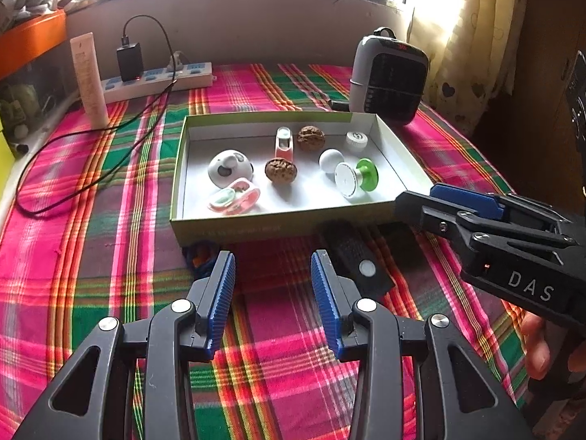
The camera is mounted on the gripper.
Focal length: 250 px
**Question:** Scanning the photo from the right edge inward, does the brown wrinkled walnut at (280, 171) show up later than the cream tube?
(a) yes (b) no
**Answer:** (b) no

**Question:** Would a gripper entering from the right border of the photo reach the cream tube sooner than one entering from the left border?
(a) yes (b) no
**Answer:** (b) no

